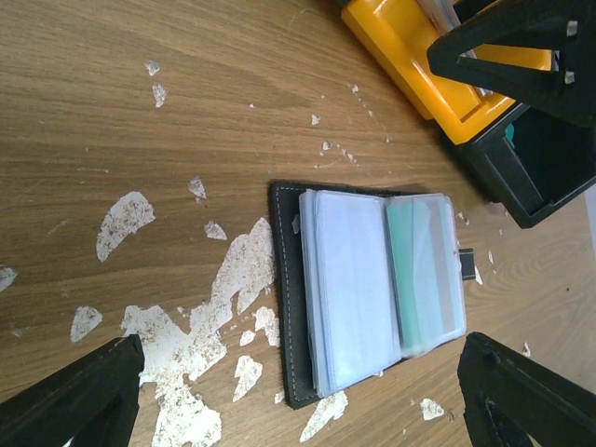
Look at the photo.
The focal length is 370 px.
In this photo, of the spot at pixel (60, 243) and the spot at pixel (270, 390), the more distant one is the spot at pixel (270, 390).
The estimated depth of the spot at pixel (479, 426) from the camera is 0.09 m.
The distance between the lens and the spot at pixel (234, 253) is 0.16 m.
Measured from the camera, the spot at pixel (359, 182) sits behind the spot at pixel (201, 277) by 0.07 m.
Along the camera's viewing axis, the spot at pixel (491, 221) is 0.33 m out.
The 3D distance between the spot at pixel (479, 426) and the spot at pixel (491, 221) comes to 0.28 m.
